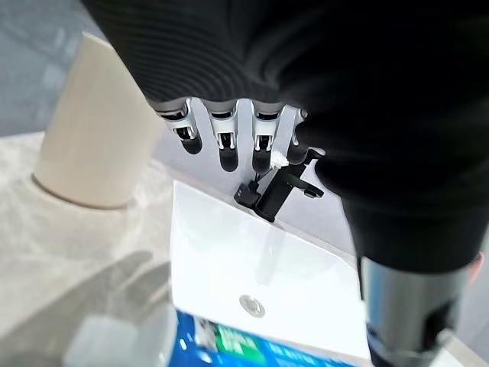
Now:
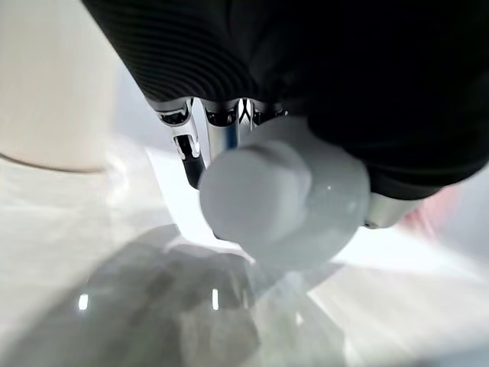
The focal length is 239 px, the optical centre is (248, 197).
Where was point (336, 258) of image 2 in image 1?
[316, 349]
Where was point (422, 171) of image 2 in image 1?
on the gripper
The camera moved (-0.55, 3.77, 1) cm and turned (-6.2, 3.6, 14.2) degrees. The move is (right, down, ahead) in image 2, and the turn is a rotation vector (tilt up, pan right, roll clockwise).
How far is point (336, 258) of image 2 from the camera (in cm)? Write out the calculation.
Same point in image 1: (316, 349)
Lens distortion: small
Corrected for the turn = (316, 349) rotated by (6.2, -3.6, -14.2) degrees = (326, 295)
Disparity in y = 295 - 258 = 37 px
Pixels from centre = 295 - 197 = 98 px
Depth = (focal length * move down - pixels from centre * move ahead) / disparity = (239 * 3.77 - 98 * 1) / 37 = (901.03 - 98) / 37 = 803.03 / 37 = 21.7 cm
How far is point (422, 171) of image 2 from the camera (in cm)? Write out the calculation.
Same point in image 1: it moves with the camera, so can't triangulate
Estimated depth ~ 6.2 cm
